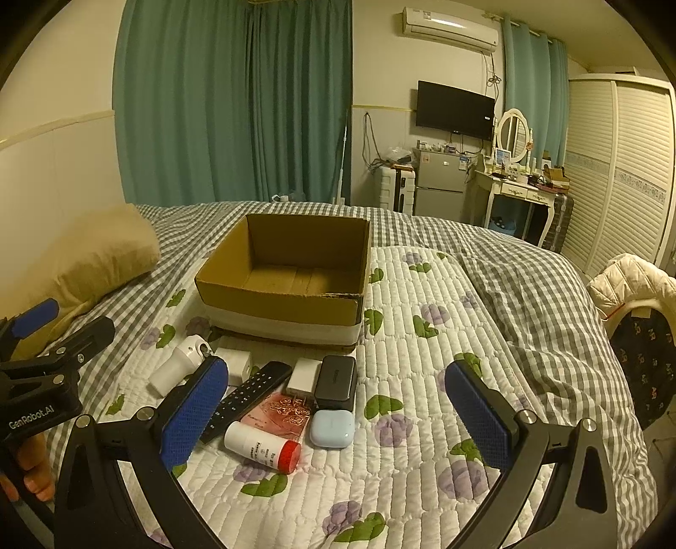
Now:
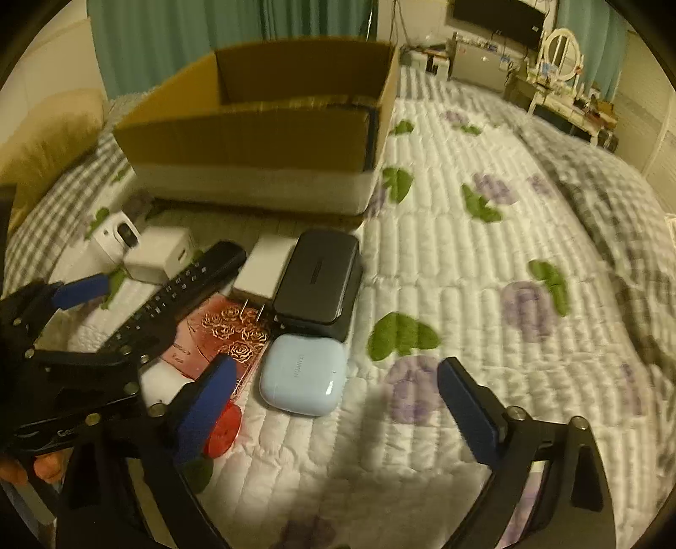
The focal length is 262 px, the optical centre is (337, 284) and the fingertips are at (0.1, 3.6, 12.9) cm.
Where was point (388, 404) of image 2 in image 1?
[378, 439]
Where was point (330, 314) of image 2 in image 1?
[345, 397]
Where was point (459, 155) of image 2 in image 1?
[414, 292]
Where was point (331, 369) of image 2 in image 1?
[347, 424]
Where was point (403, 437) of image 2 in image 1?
[388, 453]
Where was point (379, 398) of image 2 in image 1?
[373, 437]
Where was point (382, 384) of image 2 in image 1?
[373, 430]
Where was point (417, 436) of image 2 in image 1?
[396, 452]
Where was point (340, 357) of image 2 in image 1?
[351, 418]
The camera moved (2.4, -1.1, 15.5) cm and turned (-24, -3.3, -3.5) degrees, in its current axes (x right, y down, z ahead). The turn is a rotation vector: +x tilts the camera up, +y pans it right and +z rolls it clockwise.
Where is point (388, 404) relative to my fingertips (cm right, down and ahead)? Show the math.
In image 1: (378, 439)
Lens distortion: too large to triangulate
Depth by eye ≈ 13.6 cm
Right of the camera ≈ 2.9 cm
Down from the camera ≈ 6.9 cm
Offset = (right, down, depth) - fingertips = (2.9, 6.9, 13.6) - (0.1, 3.6, 12.9) = (2.8, 3.3, 0.7) cm
Between the fingers? no
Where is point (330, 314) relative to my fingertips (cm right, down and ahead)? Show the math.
In image 1: (345, 397)
Lens distortion: too large to triangulate
Depth by eye ≈ 14.1 cm
Right of the camera = (x - centre x) * depth / focal length = (330 - 337) * 14.1 / 262 = -0.4 cm
Down from the camera = (y - centre y) * depth / focal length = (314 - 284) * 14.1 / 262 = 1.6 cm
Offset = (right, down, depth) - fingertips = (-0.4, 1.6, 14.1) - (0.1, 3.6, 12.9) = (-0.5, -2.0, 1.2) cm
Between the fingers? no
